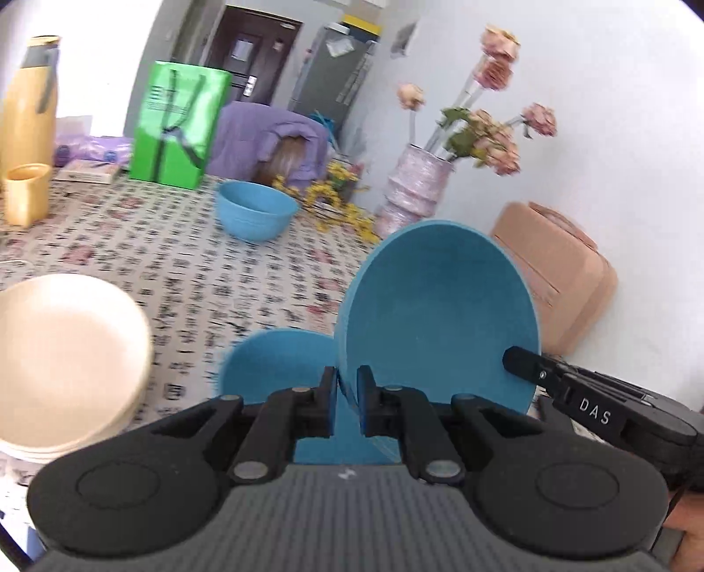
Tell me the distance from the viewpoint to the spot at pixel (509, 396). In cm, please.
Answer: 18.9 cm.
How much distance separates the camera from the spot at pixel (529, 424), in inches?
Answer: 2.9 in.
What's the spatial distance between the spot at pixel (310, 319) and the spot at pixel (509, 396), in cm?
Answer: 28.0 cm.
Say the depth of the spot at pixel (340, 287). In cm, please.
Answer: 51.8 cm.
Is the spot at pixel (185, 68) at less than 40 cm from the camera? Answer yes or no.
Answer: No.
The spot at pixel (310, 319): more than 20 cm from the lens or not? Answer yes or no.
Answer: Yes.
